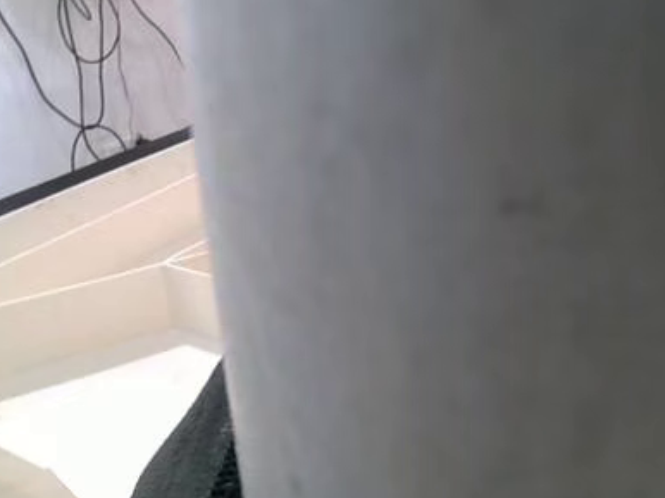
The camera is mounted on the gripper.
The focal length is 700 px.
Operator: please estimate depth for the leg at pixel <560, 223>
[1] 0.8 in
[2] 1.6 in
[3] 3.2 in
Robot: 2
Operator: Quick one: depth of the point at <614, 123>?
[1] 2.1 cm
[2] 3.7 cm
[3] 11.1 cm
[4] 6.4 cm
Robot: 2
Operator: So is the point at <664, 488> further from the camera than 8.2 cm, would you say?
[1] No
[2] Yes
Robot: 1
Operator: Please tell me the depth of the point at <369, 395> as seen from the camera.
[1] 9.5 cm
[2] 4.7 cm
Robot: 2
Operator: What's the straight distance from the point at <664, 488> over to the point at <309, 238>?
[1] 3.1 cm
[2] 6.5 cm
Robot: 1
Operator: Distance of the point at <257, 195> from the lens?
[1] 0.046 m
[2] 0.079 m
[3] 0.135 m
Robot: 1
